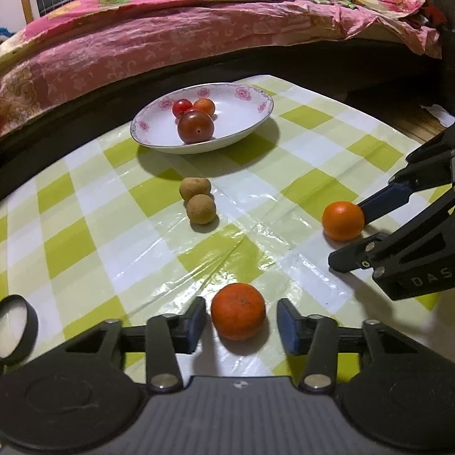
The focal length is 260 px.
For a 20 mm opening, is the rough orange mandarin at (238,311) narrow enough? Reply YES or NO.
NO
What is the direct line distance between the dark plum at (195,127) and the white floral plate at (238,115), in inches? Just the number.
3.5
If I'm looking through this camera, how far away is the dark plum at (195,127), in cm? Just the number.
26.2
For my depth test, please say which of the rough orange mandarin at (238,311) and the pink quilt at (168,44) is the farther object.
pink quilt
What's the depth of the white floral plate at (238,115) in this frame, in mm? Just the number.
324
